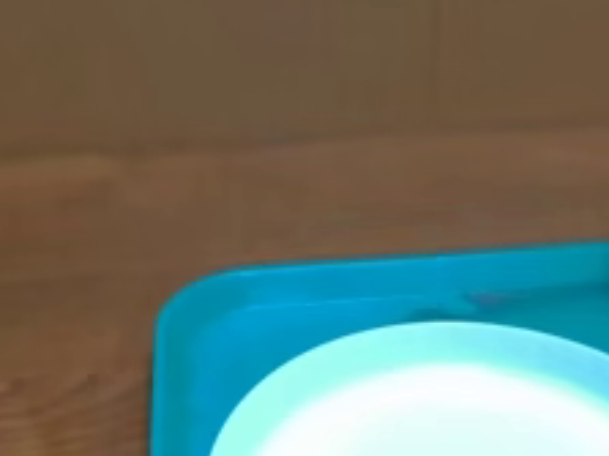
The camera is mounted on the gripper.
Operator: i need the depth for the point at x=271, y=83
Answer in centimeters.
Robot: Approx. 61.1 cm
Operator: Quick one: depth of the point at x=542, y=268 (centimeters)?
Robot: Approx. 45.2 cm
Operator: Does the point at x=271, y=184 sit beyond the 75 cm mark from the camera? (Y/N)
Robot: N
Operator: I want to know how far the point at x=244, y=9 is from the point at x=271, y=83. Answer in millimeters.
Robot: Approx. 53 mm
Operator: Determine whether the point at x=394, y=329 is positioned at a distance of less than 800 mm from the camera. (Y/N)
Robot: Y
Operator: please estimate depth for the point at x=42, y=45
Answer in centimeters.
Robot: Approx. 58.2 cm
